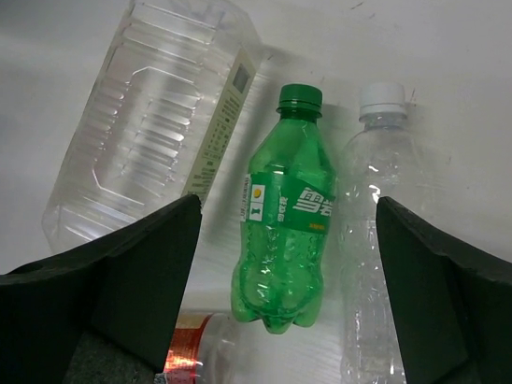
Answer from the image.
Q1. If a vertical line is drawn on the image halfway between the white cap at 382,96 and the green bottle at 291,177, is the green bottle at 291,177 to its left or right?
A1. Left

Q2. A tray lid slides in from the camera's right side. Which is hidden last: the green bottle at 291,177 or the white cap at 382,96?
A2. The green bottle

